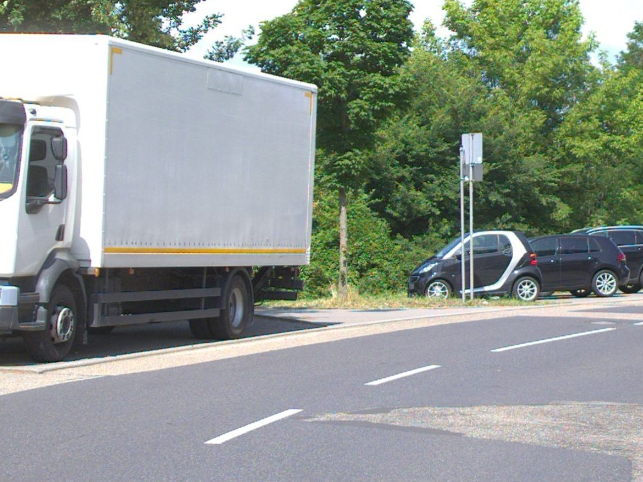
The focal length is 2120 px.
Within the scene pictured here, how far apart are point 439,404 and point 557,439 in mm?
2853

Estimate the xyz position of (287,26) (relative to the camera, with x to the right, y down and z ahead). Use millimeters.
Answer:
(-650, -4103, 40836)

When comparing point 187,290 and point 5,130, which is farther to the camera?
point 187,290

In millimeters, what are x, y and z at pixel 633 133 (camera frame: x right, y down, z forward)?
(9885, -3373, 66897)

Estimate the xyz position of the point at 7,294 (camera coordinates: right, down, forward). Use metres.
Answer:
(-3.22, 0.54, 21.84)

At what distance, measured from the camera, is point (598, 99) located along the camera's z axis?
70.4 metres

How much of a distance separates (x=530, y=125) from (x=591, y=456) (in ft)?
160

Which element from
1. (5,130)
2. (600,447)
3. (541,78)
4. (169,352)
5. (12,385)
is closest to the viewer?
(600,447)

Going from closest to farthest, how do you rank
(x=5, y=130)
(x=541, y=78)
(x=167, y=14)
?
1. (x=5, y=130)
2. (x=167, y=14)
3. (x=541, y=78)

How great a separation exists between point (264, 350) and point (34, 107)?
17.8 ft

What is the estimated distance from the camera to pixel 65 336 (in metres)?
22.6

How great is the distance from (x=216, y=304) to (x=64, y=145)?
447cm

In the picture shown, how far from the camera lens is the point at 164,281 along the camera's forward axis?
2670cm

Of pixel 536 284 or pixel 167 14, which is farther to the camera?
pixel 536 284

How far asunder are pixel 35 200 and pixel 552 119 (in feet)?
145

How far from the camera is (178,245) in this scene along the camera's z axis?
81.9ft

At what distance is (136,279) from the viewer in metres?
24.4

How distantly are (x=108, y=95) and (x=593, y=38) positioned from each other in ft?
145

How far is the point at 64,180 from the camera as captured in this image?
2315cm

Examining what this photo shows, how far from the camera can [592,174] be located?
67.5 meters

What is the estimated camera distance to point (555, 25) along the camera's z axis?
66.3 metres

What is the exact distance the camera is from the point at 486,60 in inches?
2698

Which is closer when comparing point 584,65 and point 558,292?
point 558,292
